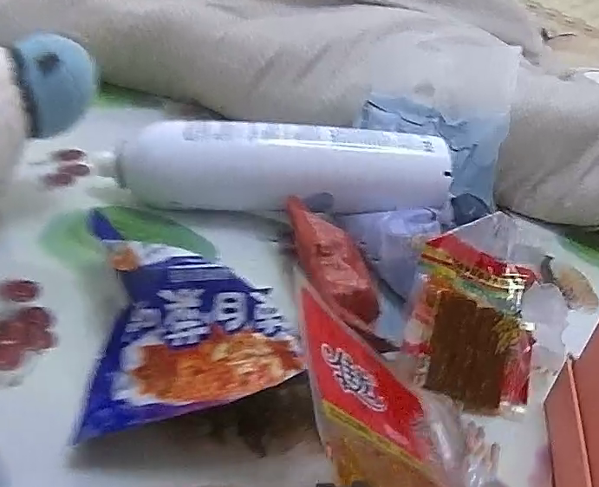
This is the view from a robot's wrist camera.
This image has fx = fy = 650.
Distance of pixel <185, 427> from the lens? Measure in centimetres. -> 26.5cm
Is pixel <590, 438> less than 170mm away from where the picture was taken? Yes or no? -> No
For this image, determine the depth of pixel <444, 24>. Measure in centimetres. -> 65.5cm
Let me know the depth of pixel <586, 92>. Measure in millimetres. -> 602mm
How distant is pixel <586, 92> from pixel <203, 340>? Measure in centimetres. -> 50.3cm
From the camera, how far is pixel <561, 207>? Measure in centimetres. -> 59.1cm
